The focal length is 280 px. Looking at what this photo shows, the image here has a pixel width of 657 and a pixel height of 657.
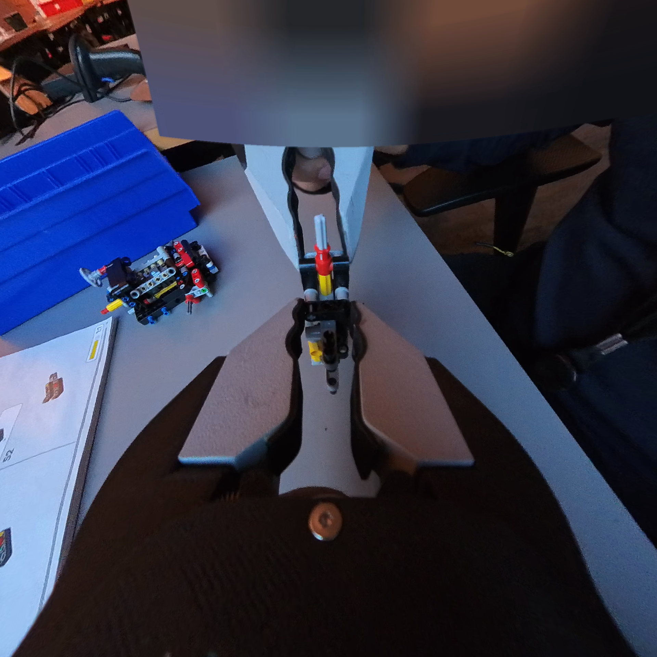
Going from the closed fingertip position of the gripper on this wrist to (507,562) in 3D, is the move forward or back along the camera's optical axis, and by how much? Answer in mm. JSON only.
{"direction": "back", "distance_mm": 107}

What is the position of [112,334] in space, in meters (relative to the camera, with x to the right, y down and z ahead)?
(-0.225, 0.006, 0.287)

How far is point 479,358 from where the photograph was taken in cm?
20.4

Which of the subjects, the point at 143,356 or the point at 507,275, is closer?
the point at 143,356

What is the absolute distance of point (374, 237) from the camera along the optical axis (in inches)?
11.74

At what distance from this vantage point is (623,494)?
0.662ft

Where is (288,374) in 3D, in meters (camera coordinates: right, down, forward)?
(-0.013, 0.014, 0.086)

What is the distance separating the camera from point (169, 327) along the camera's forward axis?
282mm

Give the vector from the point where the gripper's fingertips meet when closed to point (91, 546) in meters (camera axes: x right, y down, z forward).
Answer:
(-0.043, 0.054, -0.102)

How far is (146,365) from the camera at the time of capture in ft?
0.854

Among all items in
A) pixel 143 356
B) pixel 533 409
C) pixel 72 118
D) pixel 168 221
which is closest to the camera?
pixel 533 409

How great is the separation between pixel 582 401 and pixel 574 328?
0.179 ft

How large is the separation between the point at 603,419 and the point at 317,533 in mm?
244

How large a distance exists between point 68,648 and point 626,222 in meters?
0.305

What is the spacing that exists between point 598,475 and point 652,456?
5.7 centimetres

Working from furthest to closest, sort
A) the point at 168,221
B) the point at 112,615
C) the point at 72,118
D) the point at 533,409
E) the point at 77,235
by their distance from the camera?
the point at 72,118
the point at 168,221
the point at 77,235
the point at 533,409
the point at 112,615

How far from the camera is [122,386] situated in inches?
9.94

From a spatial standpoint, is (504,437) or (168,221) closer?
(504,437)

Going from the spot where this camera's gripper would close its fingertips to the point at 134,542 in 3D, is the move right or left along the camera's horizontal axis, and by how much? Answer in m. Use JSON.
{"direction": "left", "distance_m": 0.035}

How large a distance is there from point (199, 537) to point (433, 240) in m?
1.343

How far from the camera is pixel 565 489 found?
0.504 ft

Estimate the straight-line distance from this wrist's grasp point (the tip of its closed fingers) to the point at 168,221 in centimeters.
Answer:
30.8

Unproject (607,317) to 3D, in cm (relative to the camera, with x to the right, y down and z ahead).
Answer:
(19.5, -0.8, 19.3)

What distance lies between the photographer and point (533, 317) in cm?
24.5

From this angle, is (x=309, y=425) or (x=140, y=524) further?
(x=309, y=425)

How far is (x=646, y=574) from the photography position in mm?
131

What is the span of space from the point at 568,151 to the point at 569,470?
0.395 metres
